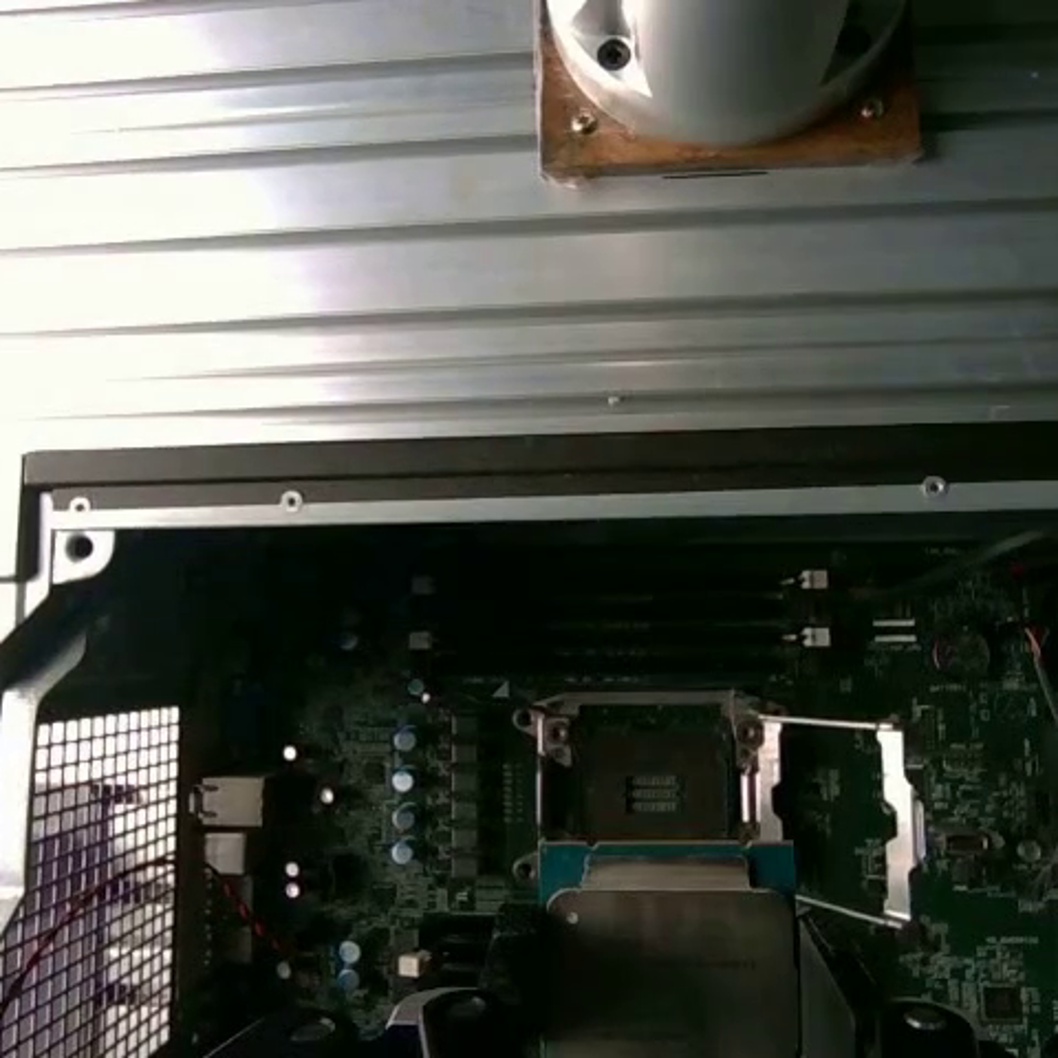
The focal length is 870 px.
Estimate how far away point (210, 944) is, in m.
0.310
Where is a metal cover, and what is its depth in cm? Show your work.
Position in the image: (664, 975)
Edge pixels: (554, 974), (796, 974)
Size in pixels = 796 - 554 = 242 px
Actual size ≈ 3.7 cm
Distance from the camera = focal length · actual size / size in pixels = 870 · 3.7 / 242 = 13.3 cm
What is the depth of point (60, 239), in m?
0.388
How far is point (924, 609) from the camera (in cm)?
32.1
